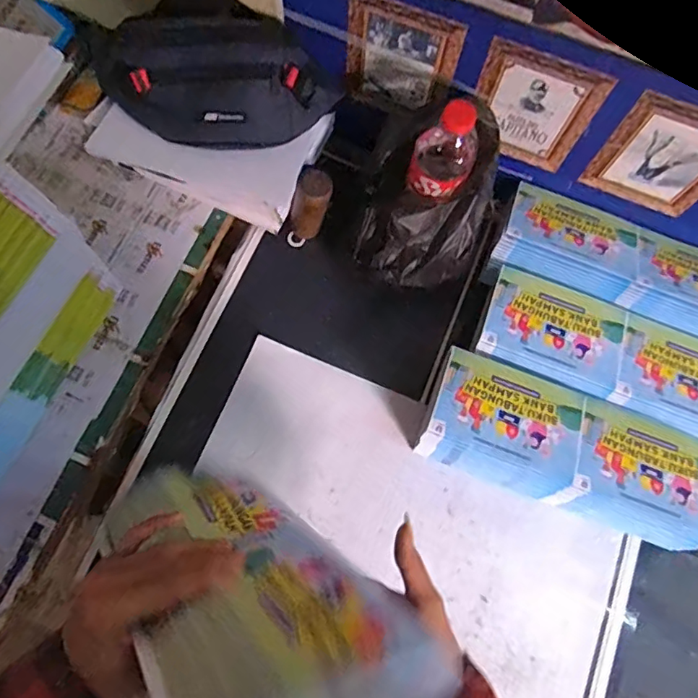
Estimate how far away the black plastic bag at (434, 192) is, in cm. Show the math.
Edge pixels: (454, 97), (423, 289)
Actual size ≈ 21.5 cm
Apparent size = √((454 - 423)² + (289 - 97)²) = 194 px
Focal length ≈ 530 px
Distance from the camera = focal length · actual size / apparent size = 530 · 21.5 / 194 = 58.7 cm
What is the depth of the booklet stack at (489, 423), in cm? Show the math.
Edge pixels: (432, 400), (578, 456)
Actual size ≈ 17.2 cm
Apparent size = √((578 - 432)² + (456 - 400)²) = 156 px
Distance from the camera = focal length · actual size / apparent size = 530 · 17.2 / 156 = 58.4 cm
